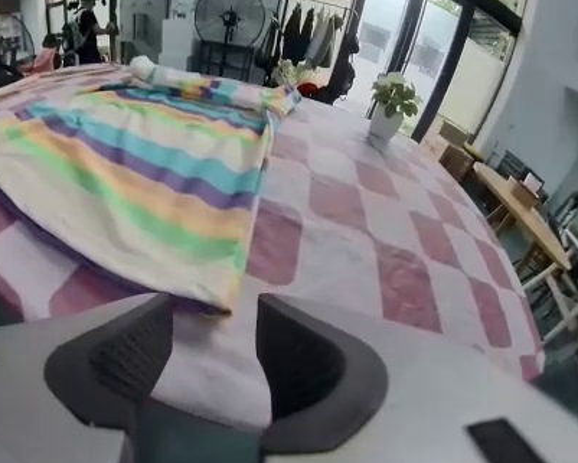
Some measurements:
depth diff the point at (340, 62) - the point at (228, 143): 217.7 centimetres
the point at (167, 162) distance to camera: 18.5 centimetres
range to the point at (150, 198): 14.8 centimetres
